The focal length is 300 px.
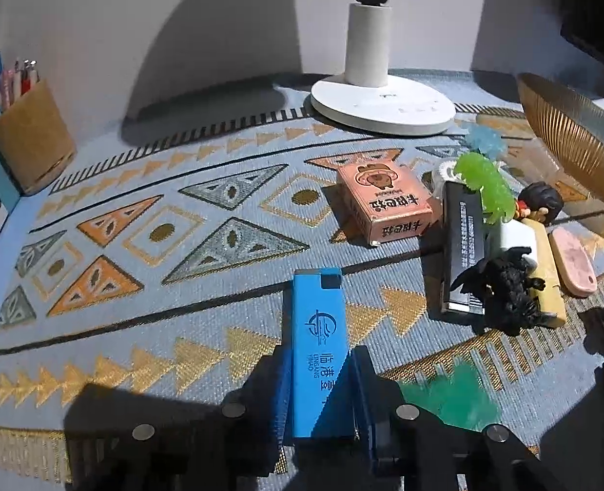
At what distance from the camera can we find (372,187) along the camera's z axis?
170 mm

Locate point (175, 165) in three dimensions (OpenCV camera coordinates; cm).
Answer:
(-11.0, -7.2, 23.9)

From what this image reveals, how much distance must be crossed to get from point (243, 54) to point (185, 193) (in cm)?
22.4

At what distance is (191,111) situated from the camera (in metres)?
0.315

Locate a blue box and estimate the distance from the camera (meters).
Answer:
(318,347), 0.116 meters

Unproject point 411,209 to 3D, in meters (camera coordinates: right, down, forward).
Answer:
(0.060, -0.021, 0.157)

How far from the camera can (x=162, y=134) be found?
0.287 meters

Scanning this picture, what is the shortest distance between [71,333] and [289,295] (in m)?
0.138

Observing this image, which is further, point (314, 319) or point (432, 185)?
point (432, 185)

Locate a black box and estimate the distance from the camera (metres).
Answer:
(464, 249), 0.138 metres

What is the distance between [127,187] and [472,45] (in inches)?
19.43

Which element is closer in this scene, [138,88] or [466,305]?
[466,305]

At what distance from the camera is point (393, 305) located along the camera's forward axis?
14.0 cm

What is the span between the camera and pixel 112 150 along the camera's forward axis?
283 millimetres

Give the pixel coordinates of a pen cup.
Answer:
[32,137]

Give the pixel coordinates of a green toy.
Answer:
(488, 186)

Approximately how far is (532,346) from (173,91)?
0.433 metres

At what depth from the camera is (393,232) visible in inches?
6.40

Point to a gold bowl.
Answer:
(600, 147)

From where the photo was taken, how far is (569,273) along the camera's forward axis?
133 millimetres

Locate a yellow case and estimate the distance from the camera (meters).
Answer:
(549, 284), 0.128 meters

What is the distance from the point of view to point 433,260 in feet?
0.519

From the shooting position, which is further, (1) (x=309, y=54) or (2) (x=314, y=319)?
(1) (x=309, y=54)
